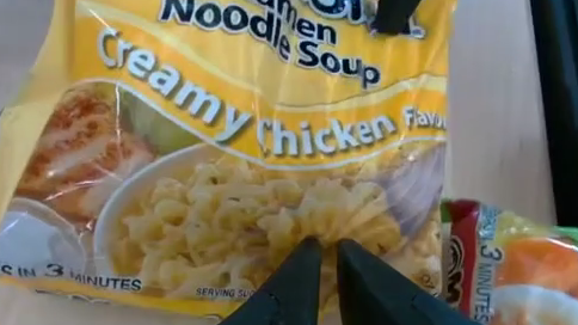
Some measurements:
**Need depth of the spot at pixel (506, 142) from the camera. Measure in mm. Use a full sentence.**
Looking through the camera, the spot at pixel (506, 142) is about 162 millimeters away.

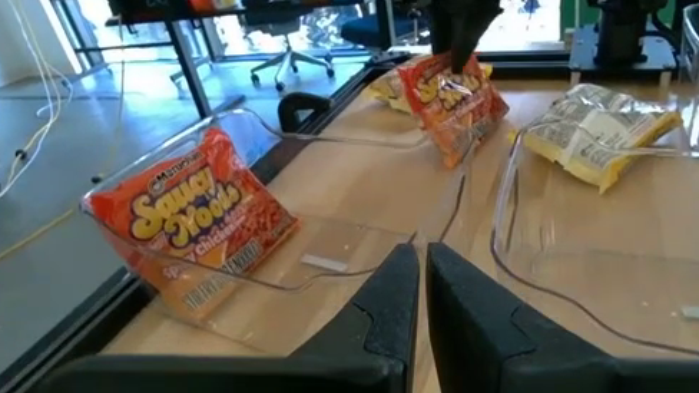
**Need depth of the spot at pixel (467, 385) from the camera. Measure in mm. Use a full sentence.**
Looking through the camera, the spot at pixel (467, 385) is about 73 millimeters away.

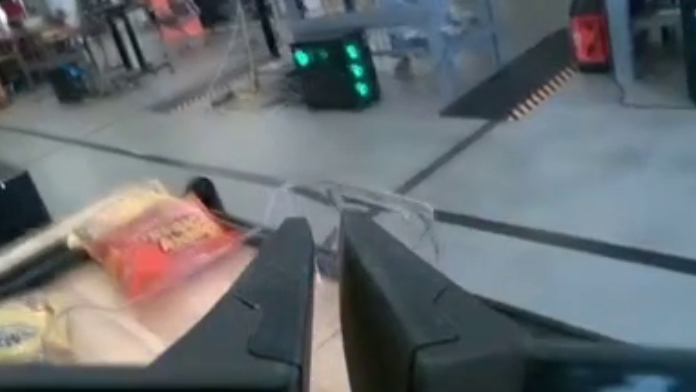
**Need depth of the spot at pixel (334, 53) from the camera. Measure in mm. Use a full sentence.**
Looking through the camera, the spot at pixel (334, 53) is about 3287 millimeters away.

